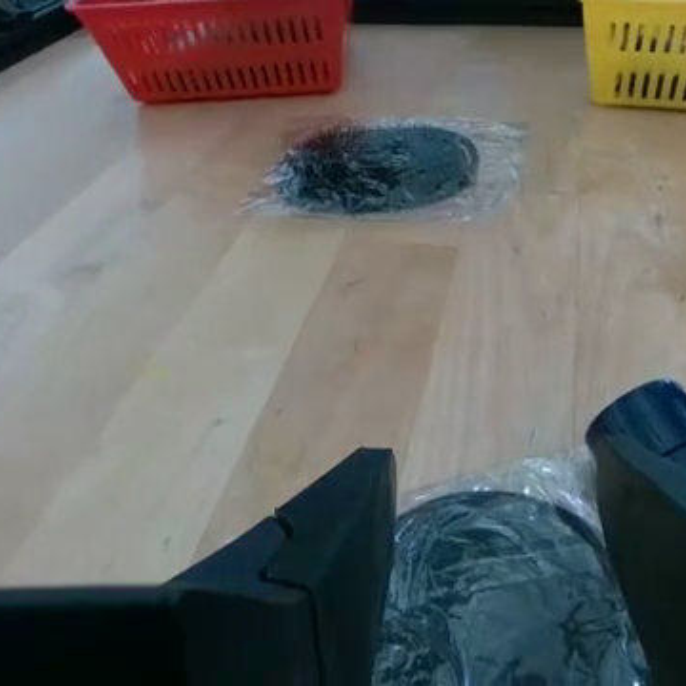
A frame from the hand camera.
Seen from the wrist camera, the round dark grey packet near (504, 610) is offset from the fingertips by 0.2 inches to the right.
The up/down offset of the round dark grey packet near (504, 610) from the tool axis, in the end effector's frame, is 1.8 inches down.
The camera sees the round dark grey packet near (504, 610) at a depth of 5.4 inches.
